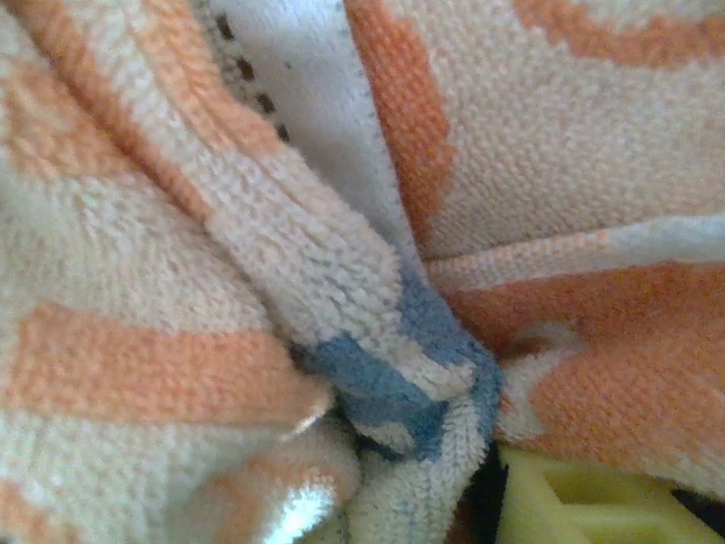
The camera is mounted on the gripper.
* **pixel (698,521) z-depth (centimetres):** 5.7
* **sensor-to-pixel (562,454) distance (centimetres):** 6.9
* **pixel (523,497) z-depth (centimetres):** 6.4
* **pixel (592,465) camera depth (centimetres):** 6.9
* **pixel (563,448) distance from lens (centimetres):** 6.9
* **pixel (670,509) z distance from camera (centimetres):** 5.9
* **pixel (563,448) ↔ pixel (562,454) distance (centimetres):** 0.1
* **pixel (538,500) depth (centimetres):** 6.1
